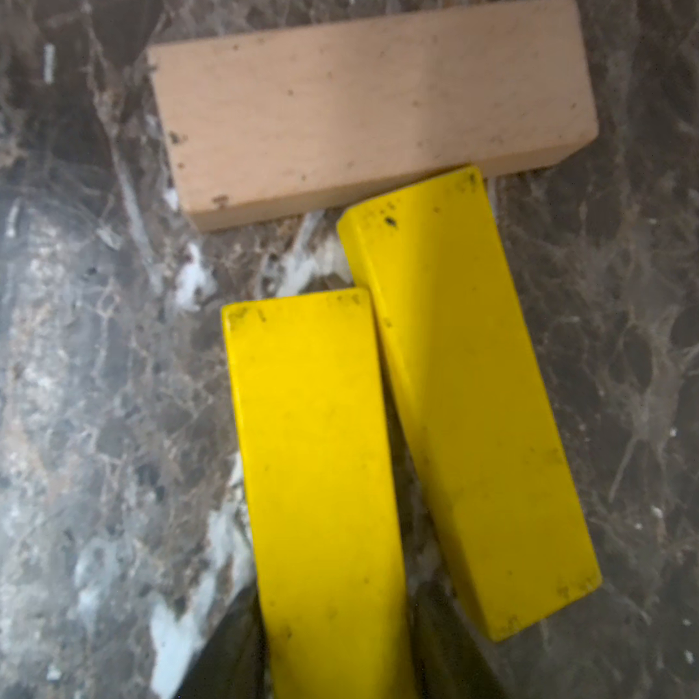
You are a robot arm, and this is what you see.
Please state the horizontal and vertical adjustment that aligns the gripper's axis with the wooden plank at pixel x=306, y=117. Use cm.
Left by 0.6 cm, up by 8.9 cm.
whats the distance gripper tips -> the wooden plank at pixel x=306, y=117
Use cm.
9.4 cm.
